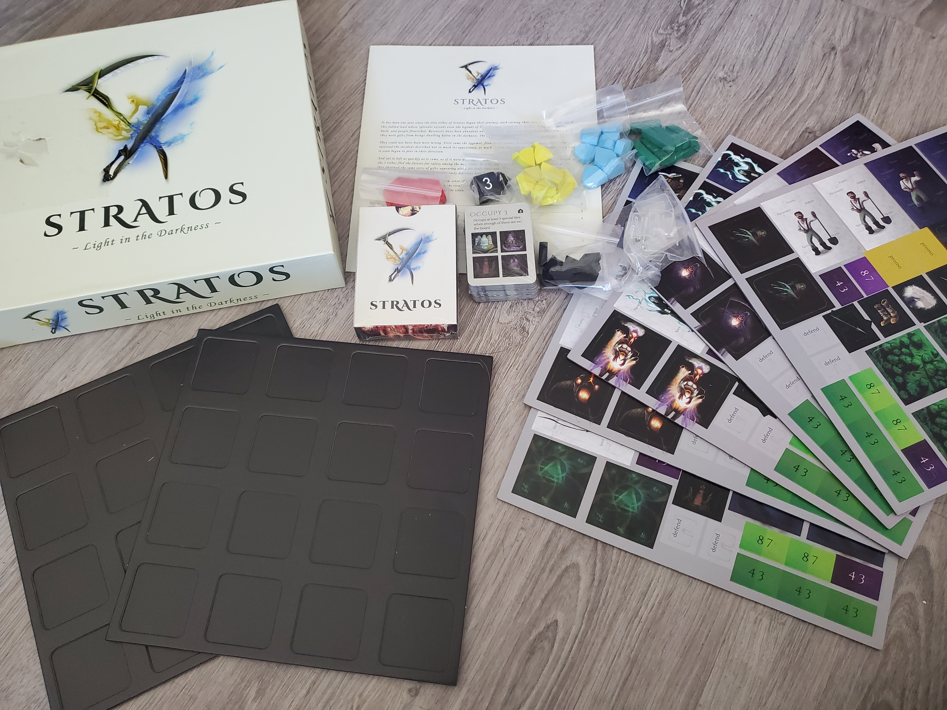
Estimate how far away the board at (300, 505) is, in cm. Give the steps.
Endpoints: (148, 495), (473, 535)
True size ~ 20.1 cm
Apparent size = sqrt((473 - 148)**2 + (535 - 495)**2) = 327 px
Focal length ~ 710 px
Distance = focal length * true size / apparent size = 710 * 20.1 / 327 = 43.6 cm
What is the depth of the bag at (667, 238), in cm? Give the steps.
Endpoints: (656, 179), (701, 259)
True size ~ 6.3 cm
Apparent size = sqrt((701 - 656)**2 + (259 - 179)**2) = 92 px
Distance = focal length * true size / apparent size = 710 * 6.3 / 92 = 48.6 cm
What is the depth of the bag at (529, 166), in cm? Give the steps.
Endpoints: (475, 167), (583, 167)
True size ~ 8.0 cm
Apparent size = 583 - 475 = 108 px
Distance = focal length * true size / apparent size = 710 * 8.0 / 108 = 52.6 cm
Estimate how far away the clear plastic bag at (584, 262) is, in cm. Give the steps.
Endpoints: (539, 260), (628, 260)
True size ~ 6.1 cm
Apparent size = 628 - 539 = 89 px
Distance = focal length * true size / apparent size = 710 * 6.1 / 89 = 48.7 cm
